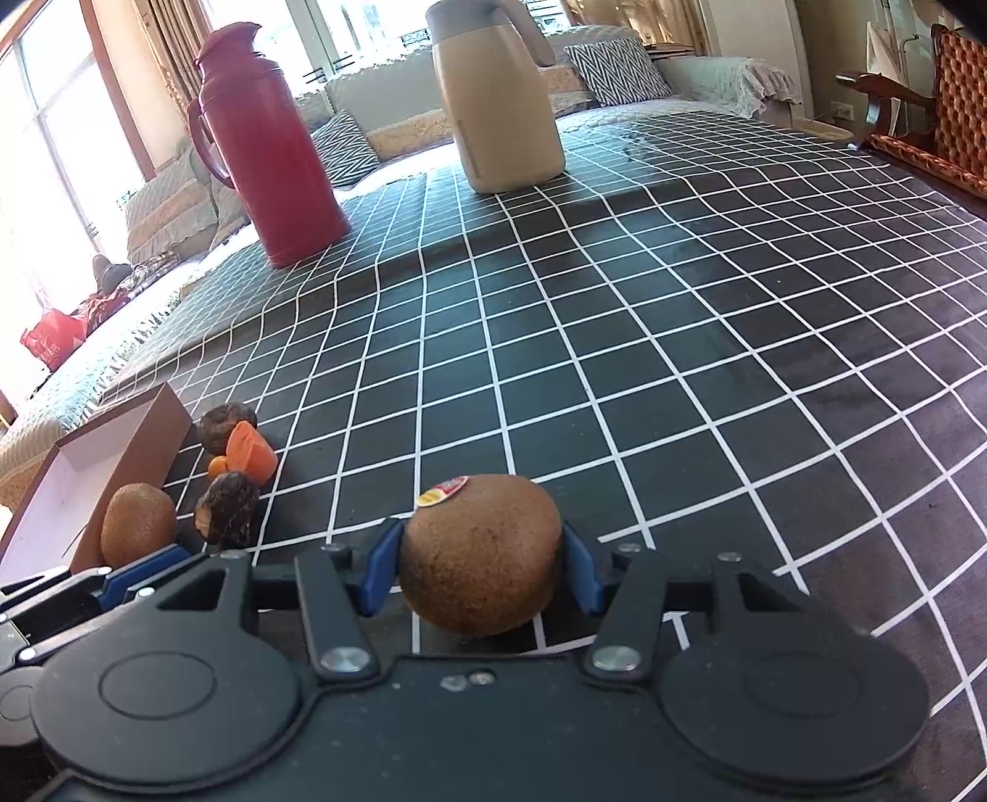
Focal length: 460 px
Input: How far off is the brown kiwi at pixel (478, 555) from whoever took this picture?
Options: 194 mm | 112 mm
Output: 112 mm
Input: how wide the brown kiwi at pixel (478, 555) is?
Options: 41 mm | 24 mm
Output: 41 mm
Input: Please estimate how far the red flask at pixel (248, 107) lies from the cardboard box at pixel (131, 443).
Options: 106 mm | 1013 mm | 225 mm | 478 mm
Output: 478 mm
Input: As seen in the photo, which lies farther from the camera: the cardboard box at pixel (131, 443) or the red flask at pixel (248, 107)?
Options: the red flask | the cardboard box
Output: the red flask
